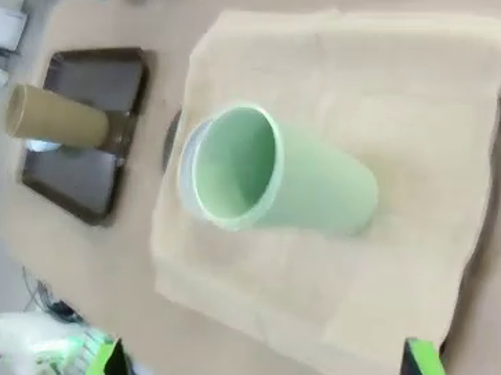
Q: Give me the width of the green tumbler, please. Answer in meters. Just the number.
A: 0.08
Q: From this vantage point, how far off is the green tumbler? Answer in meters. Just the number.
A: 0.35
